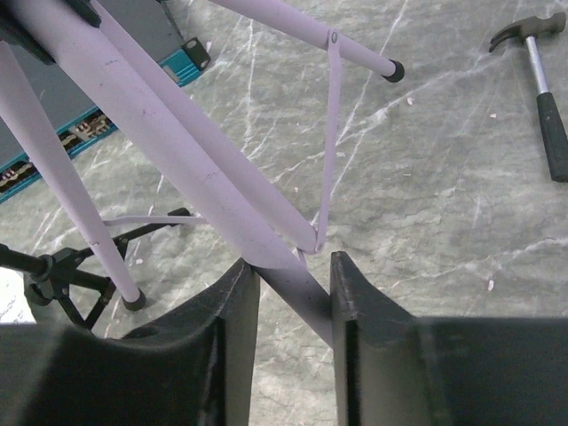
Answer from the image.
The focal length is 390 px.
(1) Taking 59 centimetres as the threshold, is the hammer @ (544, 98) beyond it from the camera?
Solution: nope
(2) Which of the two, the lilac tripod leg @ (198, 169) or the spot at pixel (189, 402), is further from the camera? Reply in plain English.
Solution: In terms of distance to the camera, between the lilac tripod leg @ (198, 169) and the spot at pixel (189, 402) the larger belongs to the lilac tripod leg @ (198, 169).
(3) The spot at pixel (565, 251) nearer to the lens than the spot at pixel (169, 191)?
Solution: yep
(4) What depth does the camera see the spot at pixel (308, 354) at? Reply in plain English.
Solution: The camera's distance to the spot at pixel (308, 354) comes out to 31.2 centimetres.
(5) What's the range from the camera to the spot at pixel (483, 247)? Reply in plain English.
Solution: The spot at pixel (483, 247) is at a depth of 29.4 centimetres.
